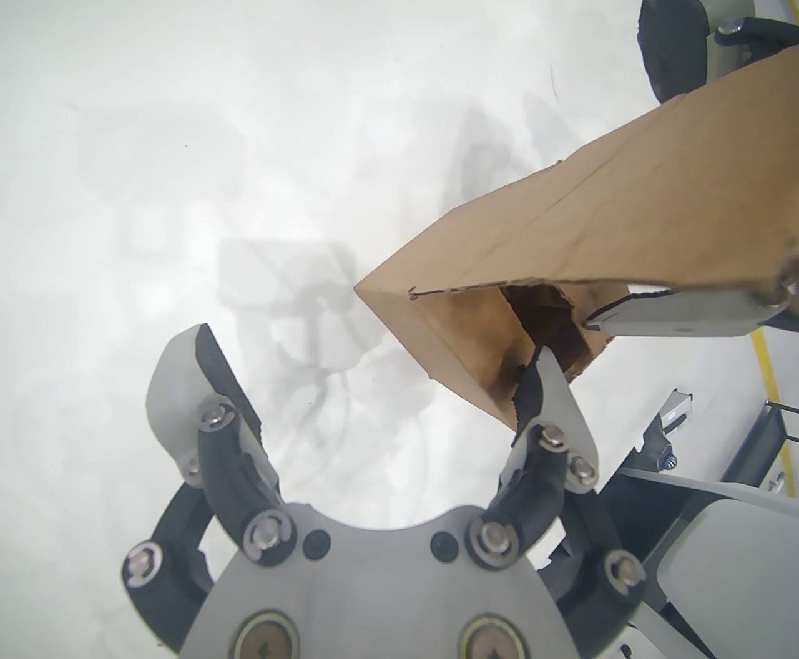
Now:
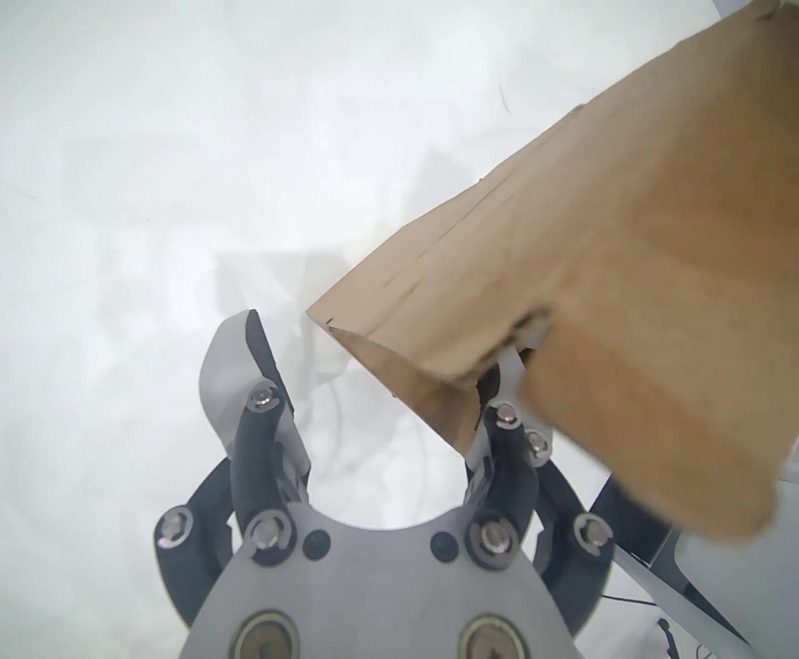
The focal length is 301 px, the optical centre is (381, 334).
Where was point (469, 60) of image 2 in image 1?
[525, 41]
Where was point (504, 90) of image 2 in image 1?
[555, 77]
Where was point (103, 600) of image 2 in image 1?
[82, 542]
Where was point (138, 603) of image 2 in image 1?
[120, 549]
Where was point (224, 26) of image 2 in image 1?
out of view
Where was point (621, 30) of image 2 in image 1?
hidden
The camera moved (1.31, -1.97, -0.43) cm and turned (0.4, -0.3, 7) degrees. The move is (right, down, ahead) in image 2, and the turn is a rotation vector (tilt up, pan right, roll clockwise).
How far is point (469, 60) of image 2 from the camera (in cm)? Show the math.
In image 1: (525, 41)
Lens distortion: too large to triangulate
Depth by eye ≈ 18.2 cm
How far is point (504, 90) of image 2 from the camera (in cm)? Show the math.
In image 1: (555, 77)
Lens distortion: too large to triangulate
Depth by eye ≈ 19.2 cm
